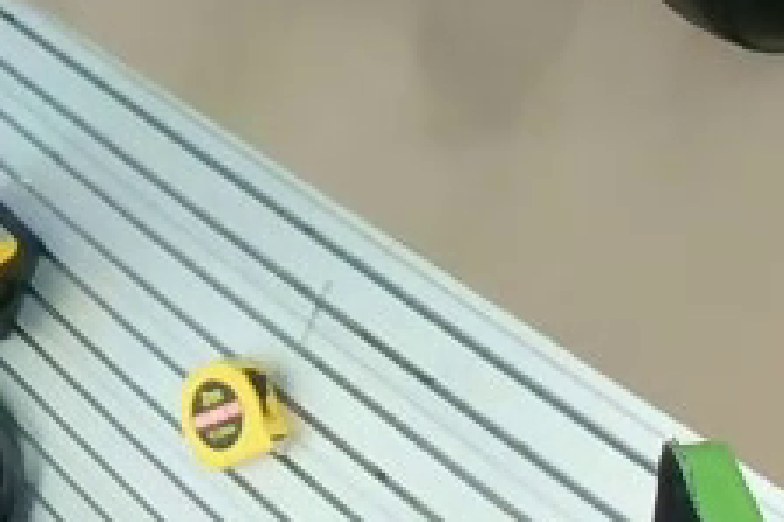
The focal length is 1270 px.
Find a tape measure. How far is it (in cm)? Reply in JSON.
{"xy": [215, 408], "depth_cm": 68.9}
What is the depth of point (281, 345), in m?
0.690
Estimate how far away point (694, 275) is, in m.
0.400
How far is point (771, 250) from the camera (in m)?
0.383
